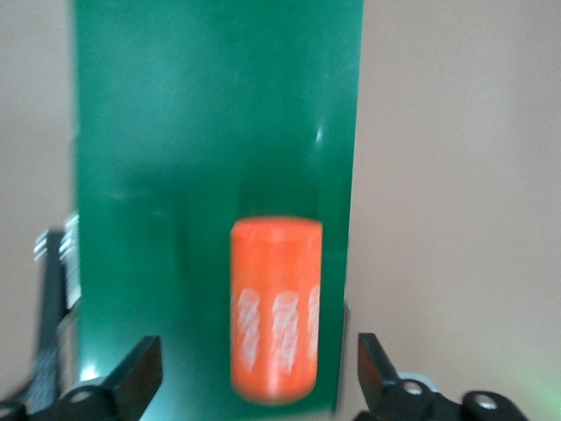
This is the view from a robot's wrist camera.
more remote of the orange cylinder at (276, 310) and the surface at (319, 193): the surface at (319, 193)
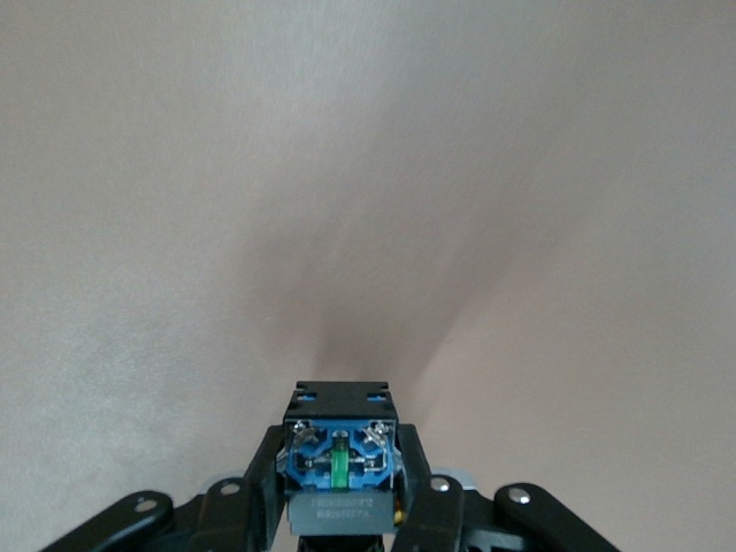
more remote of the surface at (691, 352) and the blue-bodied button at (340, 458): the surface at (691, 352)
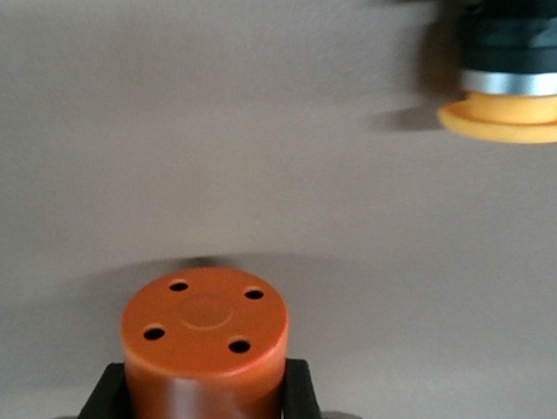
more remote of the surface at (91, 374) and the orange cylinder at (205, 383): the surface at (91, 374)
